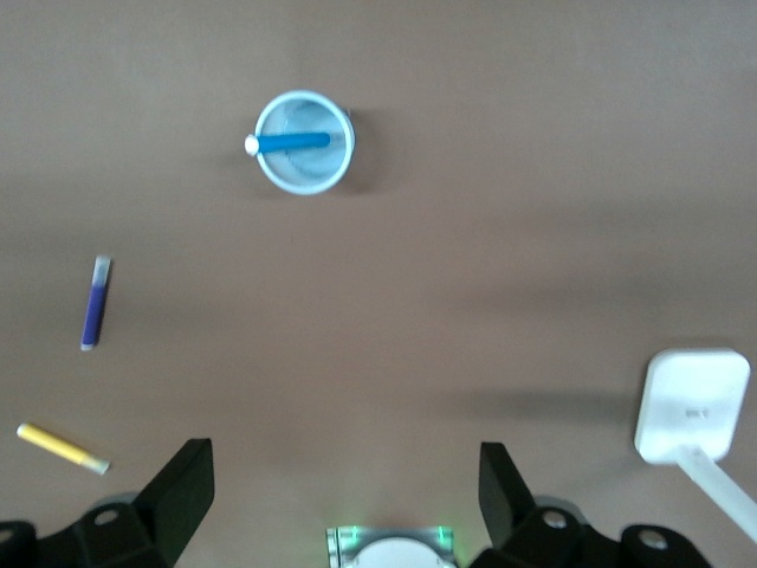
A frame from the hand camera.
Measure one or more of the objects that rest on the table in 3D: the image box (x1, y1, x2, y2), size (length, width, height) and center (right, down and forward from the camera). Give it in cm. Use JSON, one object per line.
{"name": "light blue cup", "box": [245, 90, 356, 195], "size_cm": [9.1, 8.8, 11.0], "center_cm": [-7.1, -14.3, 46.2]}

